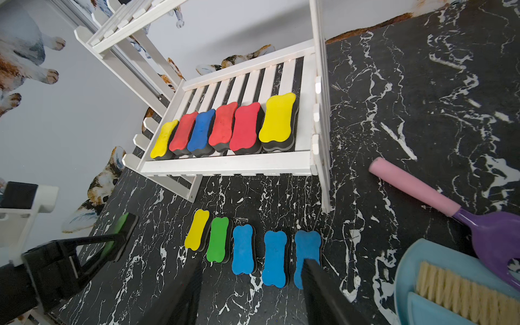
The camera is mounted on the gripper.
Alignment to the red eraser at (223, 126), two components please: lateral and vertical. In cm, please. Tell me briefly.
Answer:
Roughly 4.8 cm to the left and 1.8 cm up.
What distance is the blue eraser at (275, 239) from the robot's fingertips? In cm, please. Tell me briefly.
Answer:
Looks like 20.3 cm.
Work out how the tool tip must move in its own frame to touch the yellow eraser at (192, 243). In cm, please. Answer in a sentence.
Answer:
The fingertips will meet the yellow eraser at (192, 243) after a gripper-frame move of 12.1 cm to the left, 19.2 cm down and 18.7 cm forward.
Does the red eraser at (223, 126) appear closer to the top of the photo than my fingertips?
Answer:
Yes.
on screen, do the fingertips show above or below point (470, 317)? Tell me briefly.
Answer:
In the image, the fingertips are above point (470, 317).
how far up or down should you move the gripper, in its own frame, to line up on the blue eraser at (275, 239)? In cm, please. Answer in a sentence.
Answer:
For the arm to point straight at the blue eraser at (275, 239), its up/down shift in the end effector's frame is 13.8 cm down.
